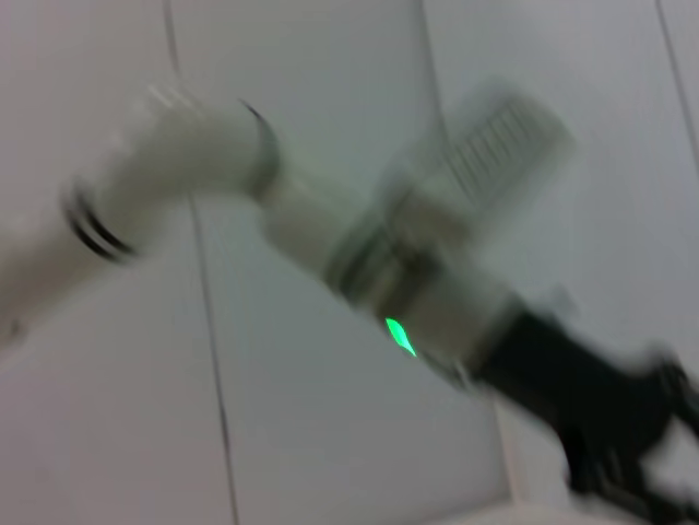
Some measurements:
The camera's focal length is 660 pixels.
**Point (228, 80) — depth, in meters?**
0.882 meters

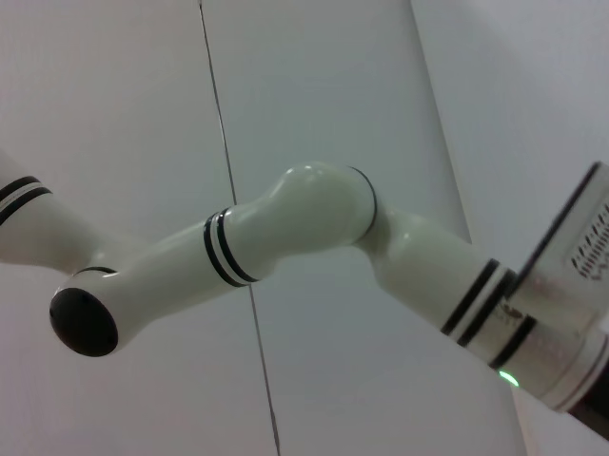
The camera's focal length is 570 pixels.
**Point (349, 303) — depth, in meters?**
0.901 meters

